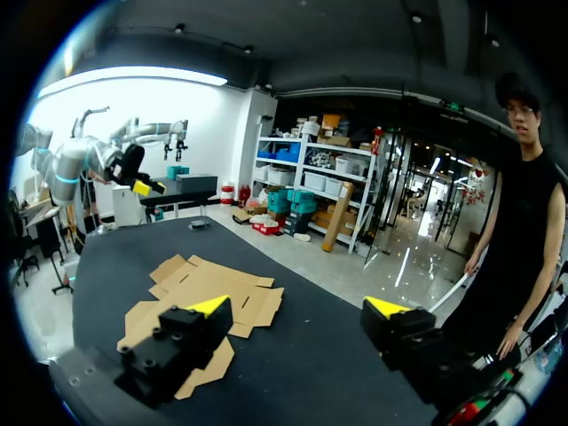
Operator: What's the depth to the spot at pixel 331,236?
A. 495 cm B. 975 cm C. 251 cm D. 1920 cm
Robot: C
Operator: How far is the spot at pixel 407,158 located from the spot at pixel 331,236?
A. 574 cm B. 1059 cm C. 311 cm
Robot: C
Operator: Work out how far the spot at pixel 436,236 is from the spot at pixel 154,198.
A. 531 cm B. 1781 cm C. 972 cm
Robot: A
